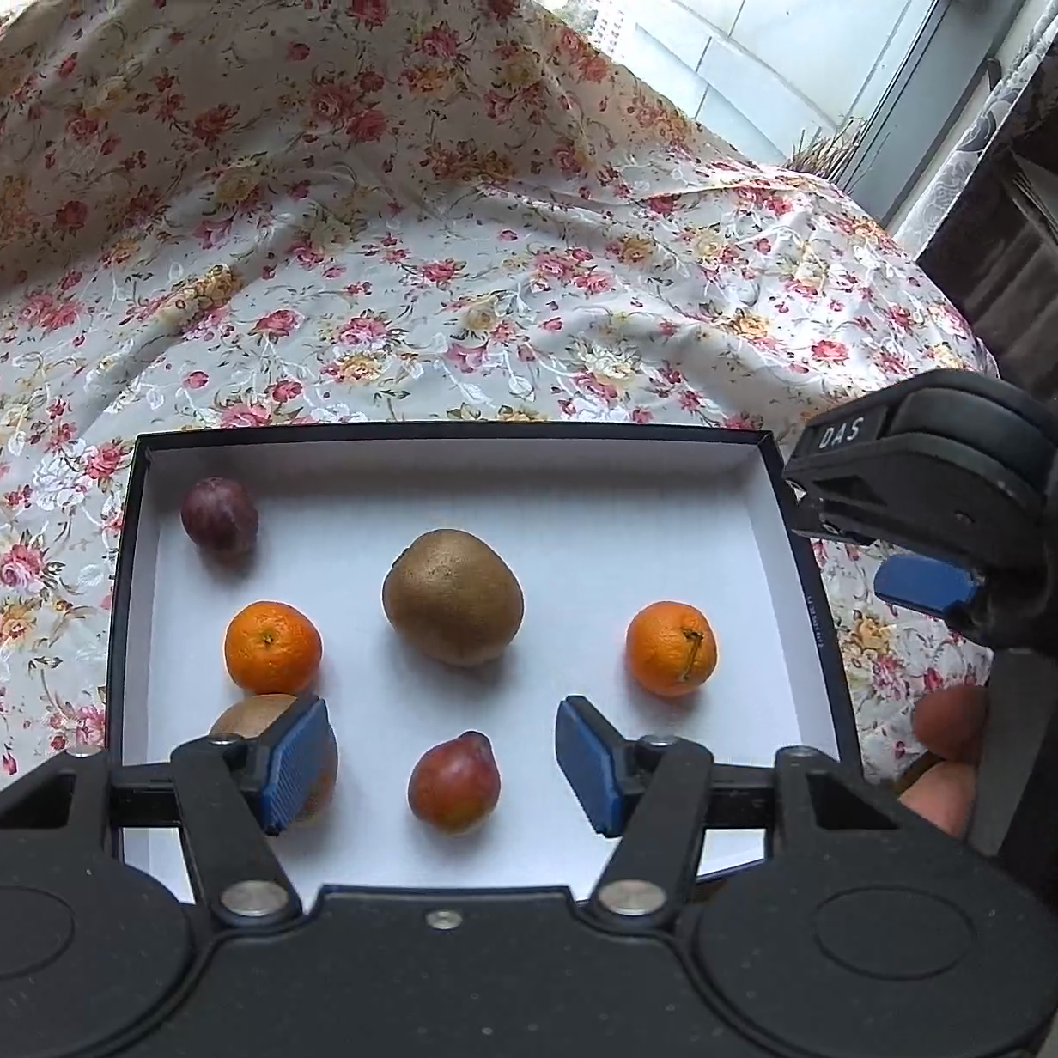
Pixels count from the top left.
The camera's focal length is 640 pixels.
Q: Before the grasp: does the smooth reddish pear at <453, 783> fit within a 8 cm grip aperture?
A) No B) Yes
A: B
Q: Of the shallow white-lined black box at <767, 515> and the smooth reddish pear at <453, 783>, which lies nearer to the camera?
A) the smooth reddish pear B) the shallow white-lined black box
A: A
